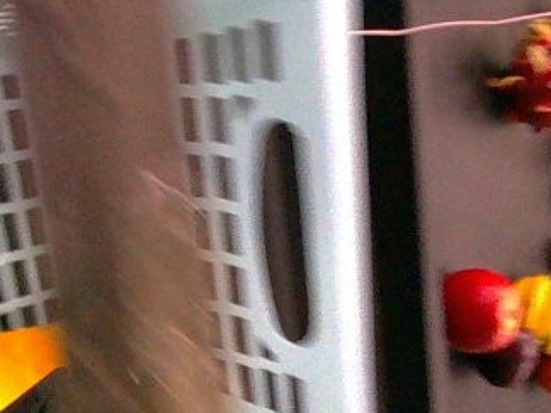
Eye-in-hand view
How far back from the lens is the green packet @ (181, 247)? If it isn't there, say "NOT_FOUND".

NOT_FOUND

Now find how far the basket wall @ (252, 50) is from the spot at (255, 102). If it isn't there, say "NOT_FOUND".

2.5 centimetres

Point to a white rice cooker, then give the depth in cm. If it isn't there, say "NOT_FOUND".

NOT_FOUND

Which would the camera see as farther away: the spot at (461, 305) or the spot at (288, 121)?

the spot at (461, 305)

